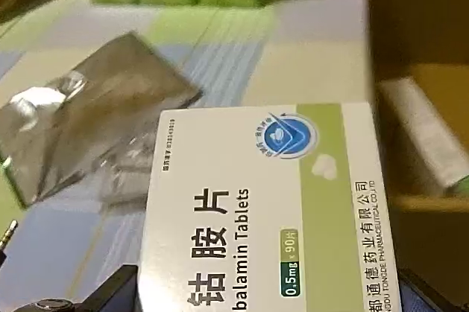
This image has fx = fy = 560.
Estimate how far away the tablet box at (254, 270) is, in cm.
13.5
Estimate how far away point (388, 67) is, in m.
0.517
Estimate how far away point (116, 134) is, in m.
0.453
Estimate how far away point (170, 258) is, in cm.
13.4
